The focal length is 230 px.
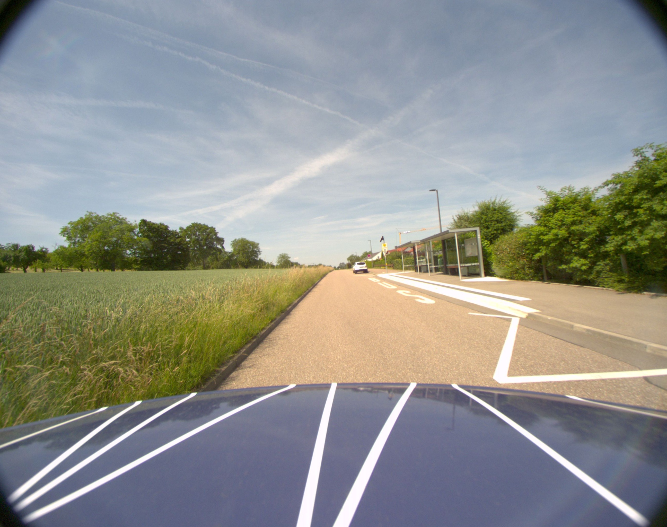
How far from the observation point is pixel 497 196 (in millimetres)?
13433

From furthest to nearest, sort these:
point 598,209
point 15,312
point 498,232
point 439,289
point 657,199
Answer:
point 498,232, point 439,289, point 598,209, point 657,199, point 15,312

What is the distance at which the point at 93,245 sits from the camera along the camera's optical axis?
4552 centimetres

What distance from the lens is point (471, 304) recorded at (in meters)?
7.52

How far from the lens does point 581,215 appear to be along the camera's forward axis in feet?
24.9

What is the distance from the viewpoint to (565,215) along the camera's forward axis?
7762 millimetres

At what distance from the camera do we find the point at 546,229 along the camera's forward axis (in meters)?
8.40

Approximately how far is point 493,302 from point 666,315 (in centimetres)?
296

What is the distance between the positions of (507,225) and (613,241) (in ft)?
19.8

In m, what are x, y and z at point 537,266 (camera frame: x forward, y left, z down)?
(9.22, -7.98, 0.04)

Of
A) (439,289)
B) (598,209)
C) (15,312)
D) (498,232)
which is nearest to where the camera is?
(15,312)

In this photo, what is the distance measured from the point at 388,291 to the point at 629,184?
8605 mm

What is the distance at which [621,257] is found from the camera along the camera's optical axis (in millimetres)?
6744

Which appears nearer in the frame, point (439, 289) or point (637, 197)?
point (637, 197)

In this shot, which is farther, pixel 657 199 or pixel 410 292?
pixel 410 292

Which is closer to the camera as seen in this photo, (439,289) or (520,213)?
(439,289)

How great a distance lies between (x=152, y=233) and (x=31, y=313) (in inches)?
2505

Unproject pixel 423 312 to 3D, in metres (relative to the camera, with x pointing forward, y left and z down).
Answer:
(7.15, -2.72, 1.42)

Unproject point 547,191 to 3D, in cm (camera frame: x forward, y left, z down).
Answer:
(858, -781, -275)

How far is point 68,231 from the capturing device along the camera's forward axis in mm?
48692

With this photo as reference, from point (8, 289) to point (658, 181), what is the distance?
21.8m

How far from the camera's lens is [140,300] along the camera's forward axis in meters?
5.74

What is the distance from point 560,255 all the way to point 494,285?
2.45 m
